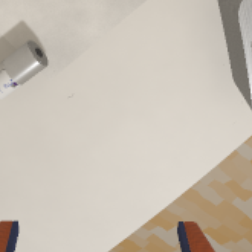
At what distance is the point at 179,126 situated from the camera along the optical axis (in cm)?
37.7

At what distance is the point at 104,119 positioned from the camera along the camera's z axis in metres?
0.369

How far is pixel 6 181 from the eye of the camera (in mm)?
402

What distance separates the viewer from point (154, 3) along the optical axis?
1.033 ft

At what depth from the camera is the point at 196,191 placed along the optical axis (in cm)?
162.2

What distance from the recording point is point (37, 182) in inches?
15.94

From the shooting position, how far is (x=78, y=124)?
371 mm
